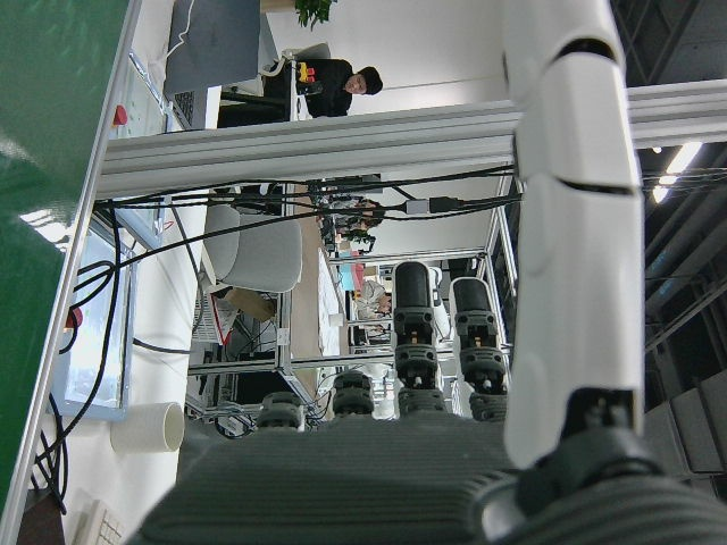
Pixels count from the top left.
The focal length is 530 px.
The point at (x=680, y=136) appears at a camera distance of 529 millimeters.
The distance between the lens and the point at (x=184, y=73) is 1180 millimeters.
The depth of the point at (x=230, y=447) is 143 millimeters.
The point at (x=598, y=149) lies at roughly 129 millimeters from the camera.
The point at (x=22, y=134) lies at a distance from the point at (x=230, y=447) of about 272 millimeters.
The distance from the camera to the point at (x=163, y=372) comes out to 1061 millimeters.
